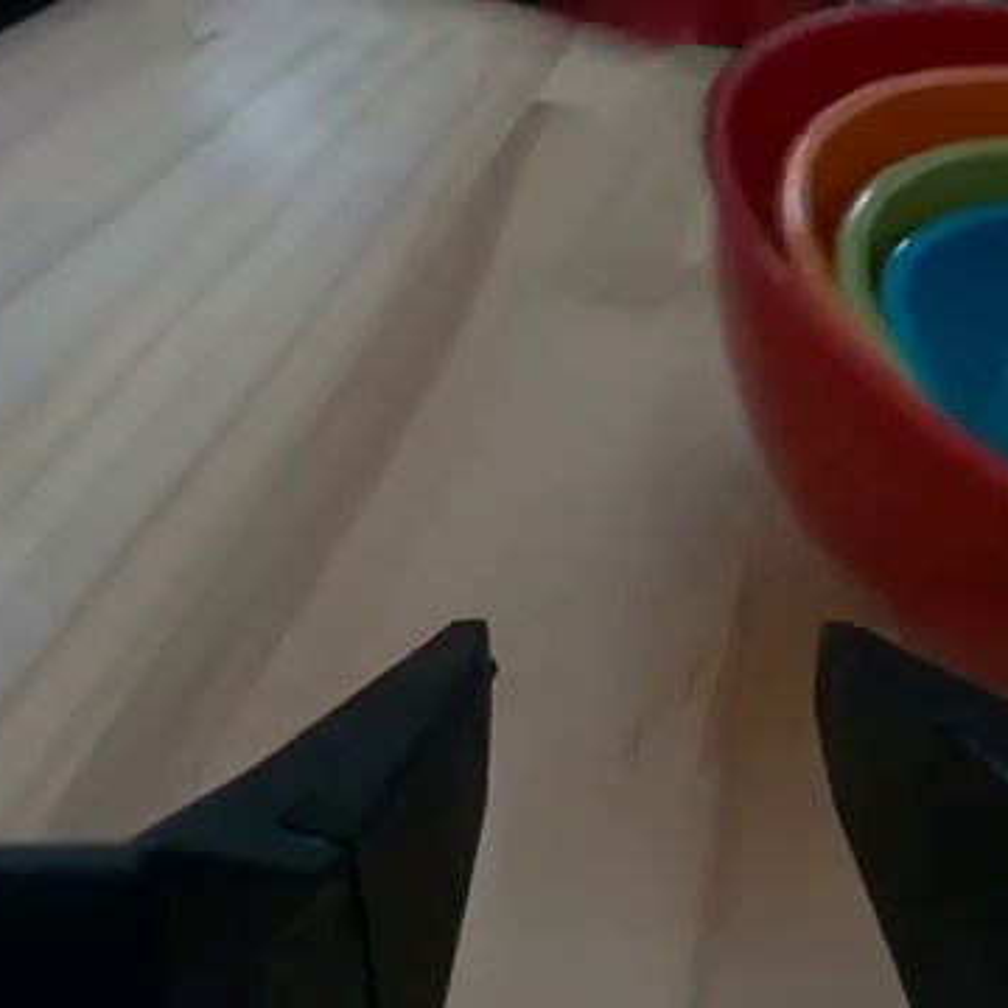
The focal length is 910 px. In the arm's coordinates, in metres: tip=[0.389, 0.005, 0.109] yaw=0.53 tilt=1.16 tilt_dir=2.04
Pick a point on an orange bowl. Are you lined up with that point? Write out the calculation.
Orange bowl: pixel (911, 113)
Spot straight below the gripper: (575, 978)
Offset right in the image: about 0.082 m
Offset up in the image: about 0.199 m
Image right, in the arm's axes = (cos(yaw), sin(yaw)) = (cos(0.53), sin(0.53)) = (0.863, 0.506)
Image up, in the arm's axes = (-sin(yaw), cos(yaw)) = (-0.506, 0.863)
Move = offset right * image right + offset up * image up = 0.082 * (0.863, 0.506) + 0.199 * (-0.506, 0.863) = (-0.030, 0.213) m
Target = tip + move = (0.389, 0.005) + (-0.030, 0.213) = (0.359, 0.218) m
Distance to move = sqrt((-0.030)^2 + 0.213^2) = 0.215 m
Lined up (within 0.02 m)? 0.215 >= 0.02, so no
